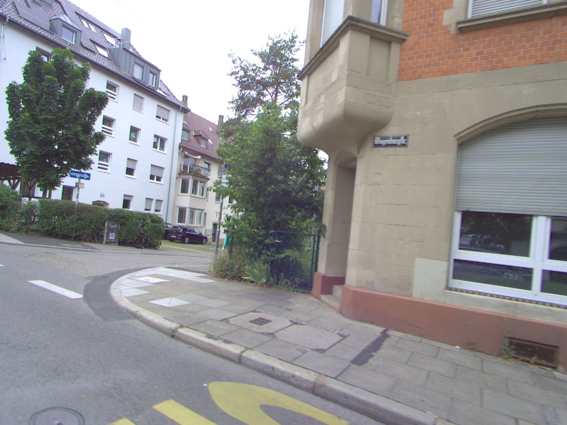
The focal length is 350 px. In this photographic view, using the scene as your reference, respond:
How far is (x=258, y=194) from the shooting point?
8283 mm

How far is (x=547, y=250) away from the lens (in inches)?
191

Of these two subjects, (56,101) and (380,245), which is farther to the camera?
(56,101)

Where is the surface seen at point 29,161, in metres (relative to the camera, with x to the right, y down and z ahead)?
(-10.49, -2.03, 14.37)

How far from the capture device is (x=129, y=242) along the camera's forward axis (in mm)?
16676

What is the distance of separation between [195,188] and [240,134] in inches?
1228

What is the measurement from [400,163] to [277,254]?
3467 millimetres

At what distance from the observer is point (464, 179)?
5.38 meters

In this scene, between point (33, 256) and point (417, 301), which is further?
point (33, 256)

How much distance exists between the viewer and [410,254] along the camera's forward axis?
5.44m

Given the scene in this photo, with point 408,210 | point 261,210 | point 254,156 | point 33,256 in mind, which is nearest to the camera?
point 408,210

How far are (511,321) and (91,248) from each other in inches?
544

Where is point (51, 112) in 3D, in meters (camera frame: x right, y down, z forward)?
(-9.60, -3.97, 14.48)

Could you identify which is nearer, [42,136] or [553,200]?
[553,200]

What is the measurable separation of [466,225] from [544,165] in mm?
1236

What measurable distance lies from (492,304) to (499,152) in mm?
2100

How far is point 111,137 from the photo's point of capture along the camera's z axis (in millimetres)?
28677

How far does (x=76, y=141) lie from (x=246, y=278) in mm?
11919

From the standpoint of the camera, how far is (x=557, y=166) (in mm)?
4830

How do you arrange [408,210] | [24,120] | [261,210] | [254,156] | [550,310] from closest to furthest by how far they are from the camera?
[550,310] < [408,210] < [254,156] < [261,210] < [24,120]

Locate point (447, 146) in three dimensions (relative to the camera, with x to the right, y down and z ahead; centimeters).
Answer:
(245, -95, 532)

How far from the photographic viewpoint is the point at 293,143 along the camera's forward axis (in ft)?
27.3

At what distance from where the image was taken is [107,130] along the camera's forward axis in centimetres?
2888
